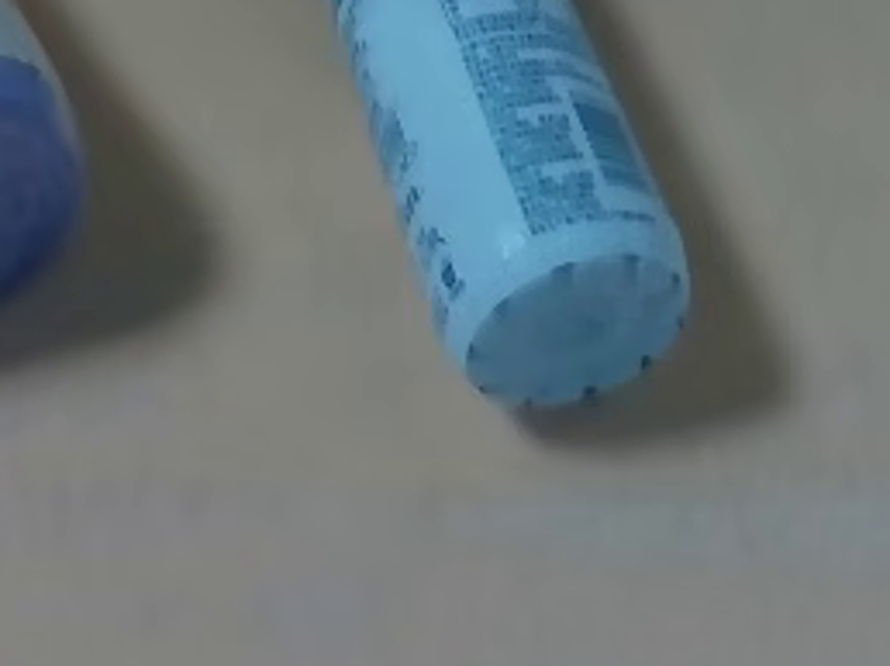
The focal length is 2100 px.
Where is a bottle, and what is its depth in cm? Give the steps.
Position in the image: (536, 222)
Endpoints: (358, 78), (570, 6)
Apparent size = √((570 − 358)² + (78 − 6)²) = 224 px
Actual size ≈ 4.6 cm
Distance = focal length × actual size ÷ apparent size = 2100 × 4.6 ÷ 224 = 43.1 cm
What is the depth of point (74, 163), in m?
0.429
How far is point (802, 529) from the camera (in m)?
0.413
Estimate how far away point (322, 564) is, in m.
0.407
